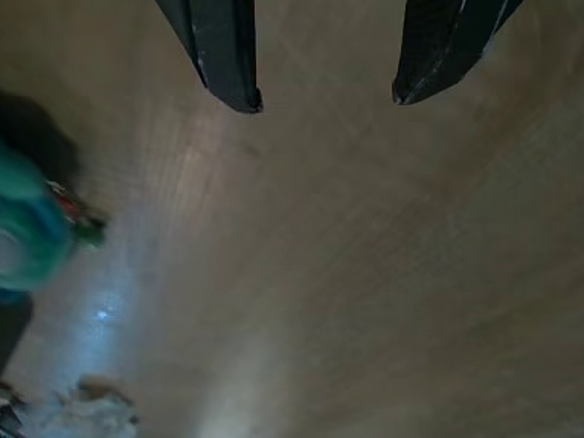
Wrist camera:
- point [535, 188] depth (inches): 8.5
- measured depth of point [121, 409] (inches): 24.2
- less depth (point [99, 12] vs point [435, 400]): point [99, 12]
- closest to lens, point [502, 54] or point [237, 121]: point [502, 54]
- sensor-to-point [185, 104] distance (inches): 8.0
